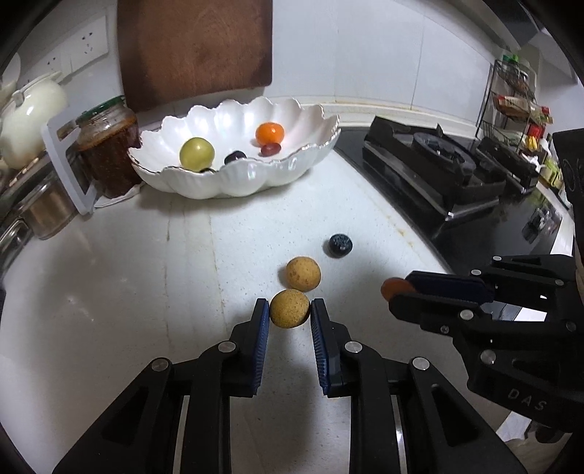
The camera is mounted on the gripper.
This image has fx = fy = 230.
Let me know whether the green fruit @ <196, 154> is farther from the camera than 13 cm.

yes

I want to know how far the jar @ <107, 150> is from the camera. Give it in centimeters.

20.2 cm

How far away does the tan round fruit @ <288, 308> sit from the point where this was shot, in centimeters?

11.1 cm

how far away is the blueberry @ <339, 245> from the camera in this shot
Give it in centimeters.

18.9 cm

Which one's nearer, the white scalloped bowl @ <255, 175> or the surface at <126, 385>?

the surface at <126, 385>

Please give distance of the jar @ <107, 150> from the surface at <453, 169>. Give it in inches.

18.1 in

